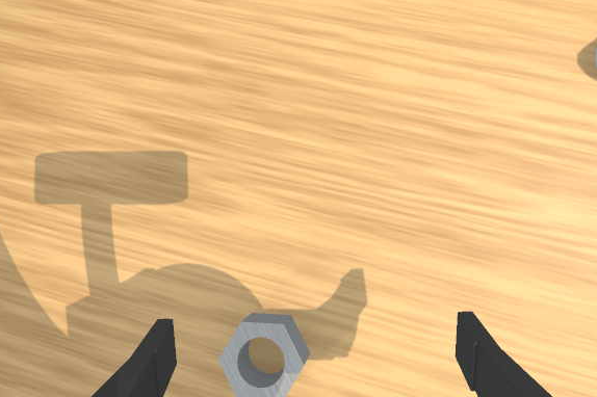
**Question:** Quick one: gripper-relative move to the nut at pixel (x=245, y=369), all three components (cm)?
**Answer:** 3.6cm left, 6.5cm down, 6.8cm forward.

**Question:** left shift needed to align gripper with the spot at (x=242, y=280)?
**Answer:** Yes.

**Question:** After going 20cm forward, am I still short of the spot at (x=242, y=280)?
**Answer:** No.

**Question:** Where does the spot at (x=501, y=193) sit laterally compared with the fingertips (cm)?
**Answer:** 10.0cm right.

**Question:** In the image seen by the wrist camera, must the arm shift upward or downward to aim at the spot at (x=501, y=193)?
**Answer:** Up.

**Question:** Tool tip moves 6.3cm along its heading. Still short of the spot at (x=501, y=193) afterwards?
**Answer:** Yes.

